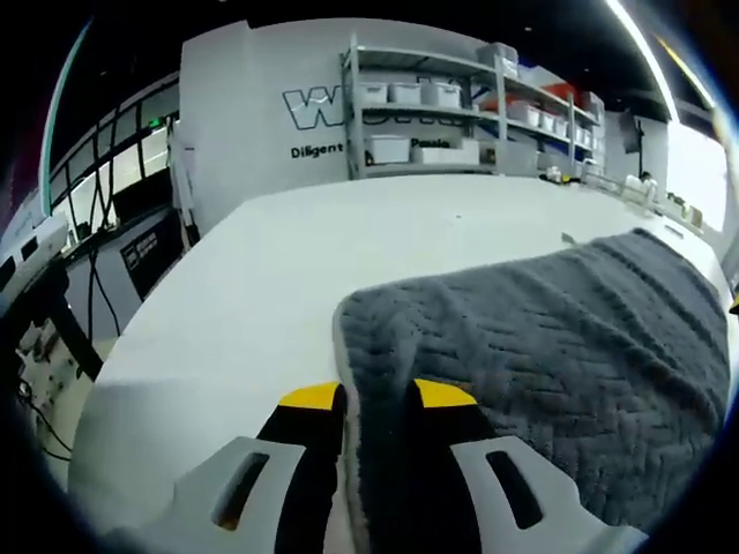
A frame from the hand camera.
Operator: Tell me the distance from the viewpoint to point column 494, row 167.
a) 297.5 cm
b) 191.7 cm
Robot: b) 191.7 cm
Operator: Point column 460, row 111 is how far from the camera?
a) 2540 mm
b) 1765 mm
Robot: b) 1765 mm
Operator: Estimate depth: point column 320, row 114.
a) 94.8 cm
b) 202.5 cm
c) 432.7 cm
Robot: b) 202.5 cm
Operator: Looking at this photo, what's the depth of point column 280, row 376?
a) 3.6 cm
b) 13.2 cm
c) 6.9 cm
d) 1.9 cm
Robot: b) 13.2 cm
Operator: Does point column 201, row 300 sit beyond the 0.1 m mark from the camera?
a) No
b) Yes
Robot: b) Yes
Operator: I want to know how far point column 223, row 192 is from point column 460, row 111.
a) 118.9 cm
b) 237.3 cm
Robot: b) 237.3 cm
